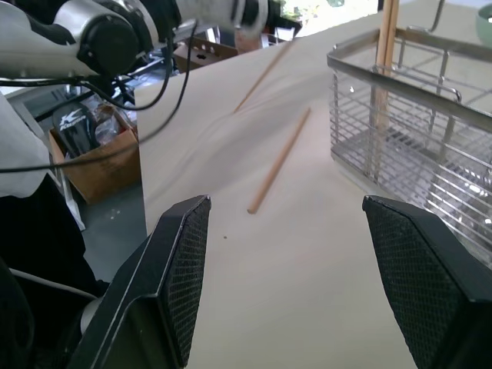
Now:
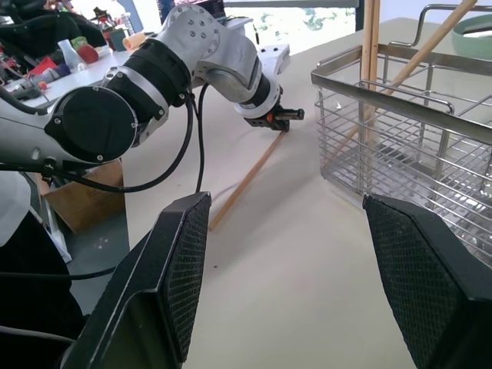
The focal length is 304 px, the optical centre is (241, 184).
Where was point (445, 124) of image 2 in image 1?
[451, 111]
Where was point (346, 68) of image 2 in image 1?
[362, 51]
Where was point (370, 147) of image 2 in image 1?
[380, 131]
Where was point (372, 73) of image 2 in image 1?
[388, 57]
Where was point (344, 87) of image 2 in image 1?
[358, 71]
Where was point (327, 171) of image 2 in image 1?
[337, 153]
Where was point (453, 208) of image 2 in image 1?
[455, 193]
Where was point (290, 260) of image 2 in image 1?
[296, 235]
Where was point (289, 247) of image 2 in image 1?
[296, 223]
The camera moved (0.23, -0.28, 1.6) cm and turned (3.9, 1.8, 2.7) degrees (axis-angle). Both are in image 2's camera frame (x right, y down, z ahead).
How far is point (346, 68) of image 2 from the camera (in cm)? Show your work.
Match in image 1: (362, 51)
Lens distortion: small
With the camera's turn undone = (362, 51) rotated by (-3.9, -1.8, -2.7) degrees = (342, 71)
Shift in x = 342 - 346 = -4 px, too small to triangulate
Estimated depth ≈ 30.1 cm
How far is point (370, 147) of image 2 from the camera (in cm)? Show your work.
Match in image 1: (380, 131)
Lens distortion: small
With the camera's turn undone = (380, 131) rotated by (-3.9, -1.8, -2.7) degrees = (365, 147)
Shift in x = 365 - 370 = -5 px, too small to triangulate
Estimated depth ≈ 27.2 cm
